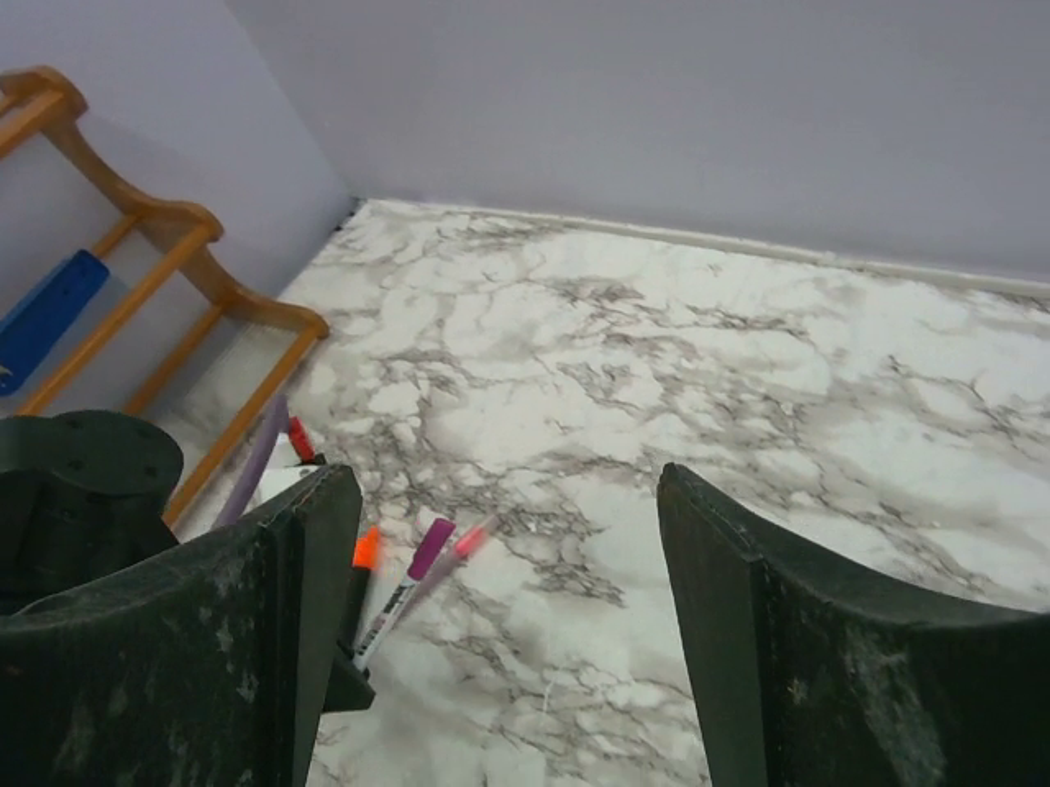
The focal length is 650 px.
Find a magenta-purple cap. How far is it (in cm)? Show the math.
Pixel: (443, 528)
Endpoints: (410, 577), (448, 519)
Apparent size = sqrt((448 - 410)^2 + (577 - 519)^2) = 69 px
Real size: about 5.1 cm
Distance = focal length * real size / apparent size = 650 * 5.1 / 69 = 48.0 cm
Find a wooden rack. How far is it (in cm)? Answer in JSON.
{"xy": [41, 102], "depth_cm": 50.7}
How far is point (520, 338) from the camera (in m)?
0.60
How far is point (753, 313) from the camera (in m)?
0.53
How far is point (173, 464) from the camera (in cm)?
28.6
